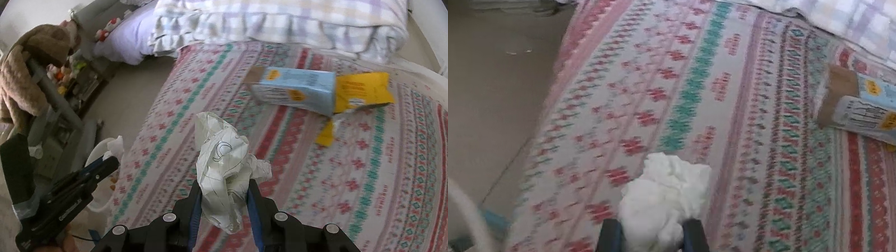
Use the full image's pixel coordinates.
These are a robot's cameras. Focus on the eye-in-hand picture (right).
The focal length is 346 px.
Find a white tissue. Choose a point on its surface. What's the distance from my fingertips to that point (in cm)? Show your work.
Where the fingertips would meet: at (651, 235), depth ≈ 13.1 cm
White tissue: at (662, 203), depth ≈ 12.2 cm
Forward = object depth - fingertip depth = 12.2 - 13.1 = -0.9 cm
Right of the fingertips ≈ 0.4 cm
Down from the fingertips ≈ -1.4 cm
Straight-line distance = √(forward² + right² + down²) = √((-0.9)² + 0.4² + (-1.4)²) = 1.7 cm
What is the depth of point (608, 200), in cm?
21.3
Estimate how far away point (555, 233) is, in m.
0.194
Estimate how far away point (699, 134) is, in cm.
25.7
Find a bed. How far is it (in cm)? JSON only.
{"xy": [798, 241], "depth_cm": 21.6}
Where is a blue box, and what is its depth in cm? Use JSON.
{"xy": [878, 111], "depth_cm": 25.0}
